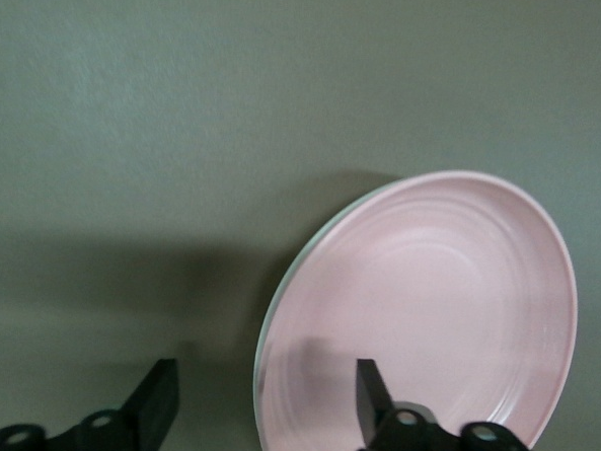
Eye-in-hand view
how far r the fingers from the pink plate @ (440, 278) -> 120 mm.
